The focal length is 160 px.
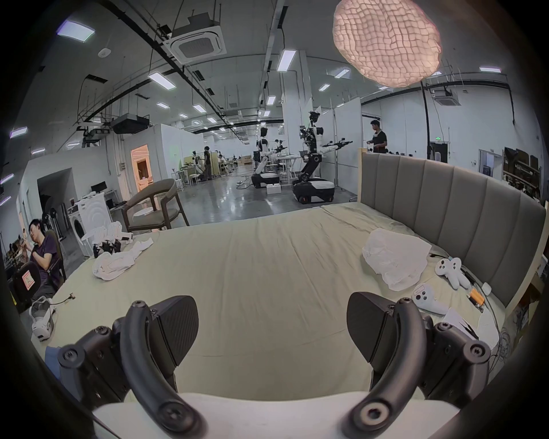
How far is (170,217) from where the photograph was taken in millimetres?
1300

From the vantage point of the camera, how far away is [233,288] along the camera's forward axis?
45.8cm

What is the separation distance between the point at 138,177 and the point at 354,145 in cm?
816.7

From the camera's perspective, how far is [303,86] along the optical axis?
4571 mm

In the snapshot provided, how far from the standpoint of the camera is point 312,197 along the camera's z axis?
258.4 cm

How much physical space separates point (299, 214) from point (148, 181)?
25.278 ft

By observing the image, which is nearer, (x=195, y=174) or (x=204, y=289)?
(x=204, y=289)

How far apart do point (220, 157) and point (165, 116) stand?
355.2cm

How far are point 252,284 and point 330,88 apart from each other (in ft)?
27.481

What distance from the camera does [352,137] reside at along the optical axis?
2.428 m

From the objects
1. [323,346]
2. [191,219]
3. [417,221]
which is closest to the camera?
[323,346]

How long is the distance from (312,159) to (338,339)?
260.2 cm

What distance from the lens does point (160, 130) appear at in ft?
16.236

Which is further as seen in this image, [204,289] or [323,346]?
[204,289]

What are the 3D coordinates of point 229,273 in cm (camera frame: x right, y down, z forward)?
(-15.5, 18.4, 52.4)

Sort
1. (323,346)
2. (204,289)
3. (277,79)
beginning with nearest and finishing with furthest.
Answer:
(323,346) → (204,289) → (277,79)

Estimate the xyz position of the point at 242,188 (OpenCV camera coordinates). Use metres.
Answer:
(-0.876, -0.865, 4.357)

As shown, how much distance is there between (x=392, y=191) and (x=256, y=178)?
3.575m

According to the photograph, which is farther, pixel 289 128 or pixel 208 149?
pixel 208 149

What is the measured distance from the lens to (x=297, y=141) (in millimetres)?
5297

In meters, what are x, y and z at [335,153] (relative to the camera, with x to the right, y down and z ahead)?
(1.329, -1.450, 3.190)

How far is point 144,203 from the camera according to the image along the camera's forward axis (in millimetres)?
4260

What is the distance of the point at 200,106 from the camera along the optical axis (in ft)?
17.601
